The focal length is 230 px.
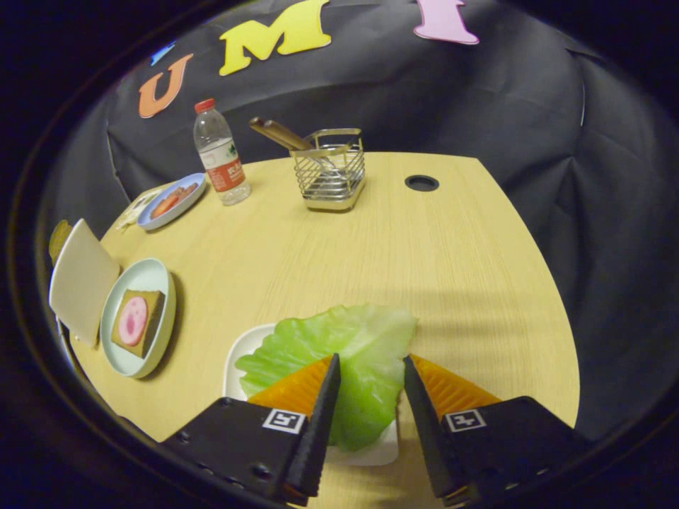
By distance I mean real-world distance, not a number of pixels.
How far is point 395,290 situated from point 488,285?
0.328 feet

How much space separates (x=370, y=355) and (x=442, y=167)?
40.7 cm

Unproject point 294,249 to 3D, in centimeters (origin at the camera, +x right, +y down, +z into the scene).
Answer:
(-5.5, -0.6, 27.4)

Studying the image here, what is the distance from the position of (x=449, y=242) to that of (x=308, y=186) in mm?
209

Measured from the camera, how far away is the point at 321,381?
10.8 centimetres

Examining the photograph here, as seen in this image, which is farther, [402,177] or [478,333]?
[402,177]

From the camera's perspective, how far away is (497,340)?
0.15 meters

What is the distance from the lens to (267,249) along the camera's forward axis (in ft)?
0.93

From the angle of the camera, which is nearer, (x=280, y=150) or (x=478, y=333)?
(x=478, y=333)

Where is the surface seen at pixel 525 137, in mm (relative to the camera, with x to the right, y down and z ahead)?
(505, -398, 394)

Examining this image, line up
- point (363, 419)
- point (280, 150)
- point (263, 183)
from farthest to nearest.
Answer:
point (280, 150), point (263, 183), point (363, 419)

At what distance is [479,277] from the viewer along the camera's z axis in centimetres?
20.6

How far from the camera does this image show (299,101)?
18.57 inches

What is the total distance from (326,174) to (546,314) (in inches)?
13.28

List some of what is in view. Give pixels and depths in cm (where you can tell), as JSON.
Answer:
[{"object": "bread slice", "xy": [59, 238]}, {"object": "white toaster", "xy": [83, 279]}, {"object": "wire basket", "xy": [332, 173]}, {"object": "blue plate", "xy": [172, 201]}, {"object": "wooden table", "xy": [410, 247], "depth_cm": 25.2}, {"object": "small white tray", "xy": [239, 360]}]

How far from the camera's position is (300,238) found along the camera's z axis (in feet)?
0.95

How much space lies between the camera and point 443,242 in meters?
0.25

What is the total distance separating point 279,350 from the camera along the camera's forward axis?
162 mm
